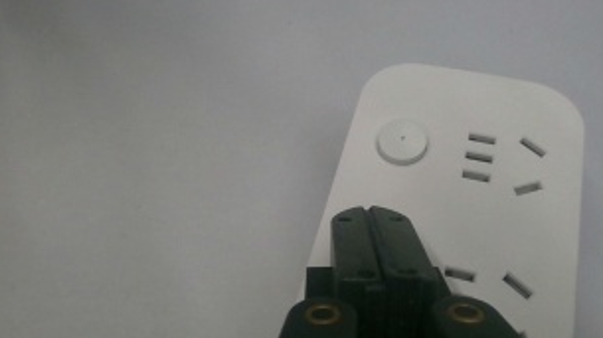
Is the round button less than 30 mm wide? Answer yes or no. Answer: yes
To get the power strip to the horizontal middle of the wrist-camera image, which way does it need to be moved sideways? Answer: left
i want the round button at [402, 135] where the power strip at [461, 157] is. how far left/right, up/down and forward/back in camera terms? In mm, please. Answer: right by 17, down by 7 and back by 3
